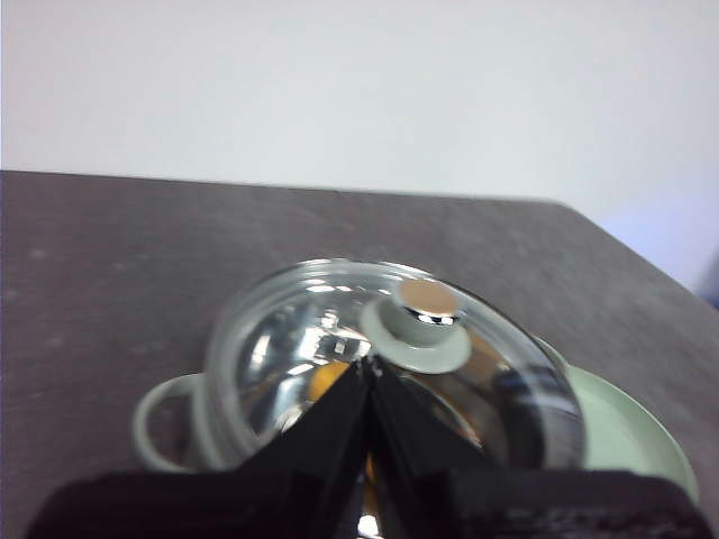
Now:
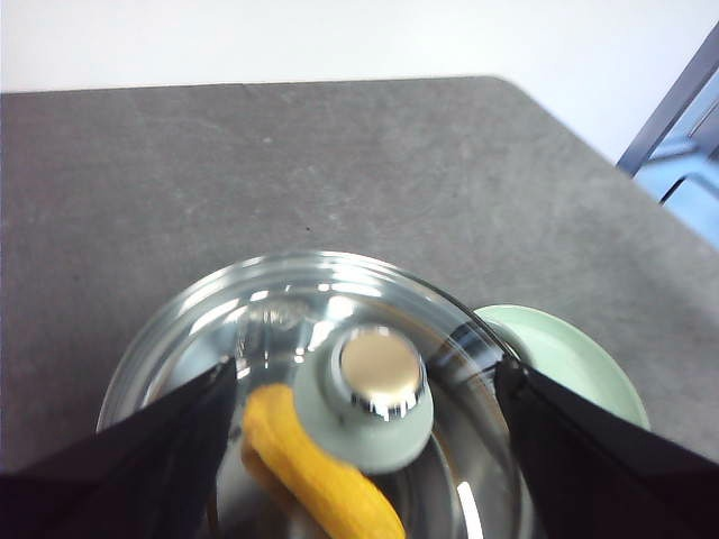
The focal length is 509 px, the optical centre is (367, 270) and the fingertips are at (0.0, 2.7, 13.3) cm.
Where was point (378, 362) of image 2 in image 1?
[426, 296]
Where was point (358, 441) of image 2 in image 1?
[407, 350]
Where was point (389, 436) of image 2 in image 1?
[429, 352]
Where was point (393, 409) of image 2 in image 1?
[435, 318]
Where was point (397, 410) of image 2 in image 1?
[438, 319]
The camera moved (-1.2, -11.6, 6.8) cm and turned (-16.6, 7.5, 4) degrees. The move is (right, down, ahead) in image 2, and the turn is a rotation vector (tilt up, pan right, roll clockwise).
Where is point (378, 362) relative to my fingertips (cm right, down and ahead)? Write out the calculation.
Same point in image 1: (426, 296)
Lens distortion: small
Corrected for the turn = (426, 296) rotated by (16.6, -7.5, -4) degrees = (356, 144)
Disparity in y = 144 - 362 = -218 px
Pixels from centre = 144 - 270 = -126 px
Depth = (focal length × move down - pixels from centre × move ahead) / disparity = (509 × (-11.6) - (-126) × 6.8) / (-218) = (-5904.4 - (-856.8)) / (-218) = -5047.6 / (-218) = 23.2 cm
Right of the camera = (x - centre x) × depth / focal length = (378 - 367) × 23.2 / 509 = 0.5 cm
Down from the camera = (y - centre y) × depth / focal length = (362 - 270) × 23.2 / 509 = 4.2 cm
From the fingertips = (right, down, depth) - fingertips = (0.5, 4.2, 23.2) - (0.0, 2.7, 13.3) = (0.5, 1.5, 9.9) cm
If I closed now, would that point be between the fingertips? no
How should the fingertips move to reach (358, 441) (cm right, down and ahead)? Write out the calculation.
Same point in image 1: (407, 350)
Lens distortion: small
Corrected for the turn = (407, 350) rotated by (16.6, -7.5, -4) degrees = (340, 201)
Disparity in y = 201 - 441 = -240 px
Pixels from centre = 201 - 270 = -69 px
Depth = (focal length × move down - pixels from centre × move ahead) / disparity = (509 × (-11.6) - (-69) × 6.8) / (-240) = (-5904.4 - (-469.2)) / (-240) = -5435.2 / (-240) = 22.6 cm
Right of the camera = (x - centre x) × depth / focal length = (358 - 367) × 22.6 / 509 = -0.4 cm
Down from the camera = (y - centre y) × depth / focal length = (441 - 270) × 22.6 / 509 = 7.6 cm
From the fingertips = (right, down, depth) - fingertips = (-0.4, 7.6, 22.6) - (0.0, 2.7, 13.3) = (-0.4, 4.9, 9.3) cm
If I closed now, would that point be between the fingertips? no
